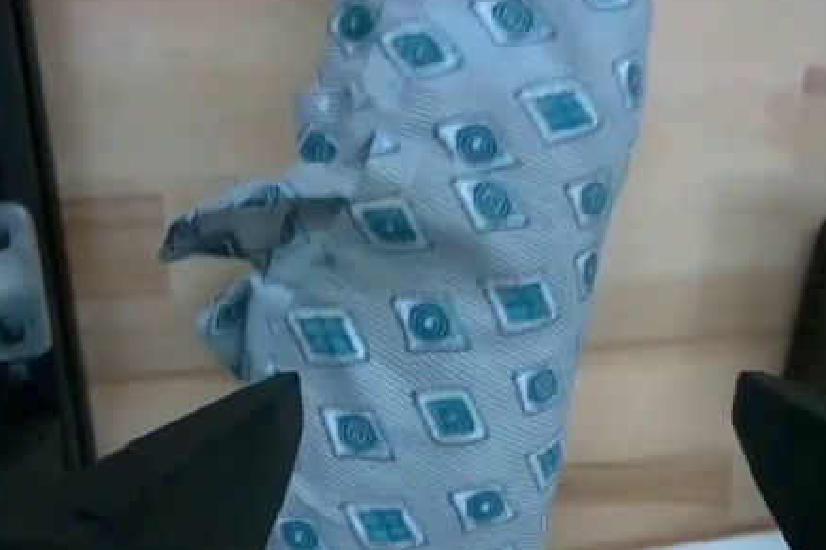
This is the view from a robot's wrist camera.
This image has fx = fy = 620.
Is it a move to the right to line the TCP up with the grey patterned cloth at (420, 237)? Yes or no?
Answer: No.
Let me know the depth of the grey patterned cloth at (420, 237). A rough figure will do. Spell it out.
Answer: Six inches.
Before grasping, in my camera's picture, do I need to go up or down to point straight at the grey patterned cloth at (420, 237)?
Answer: Up.
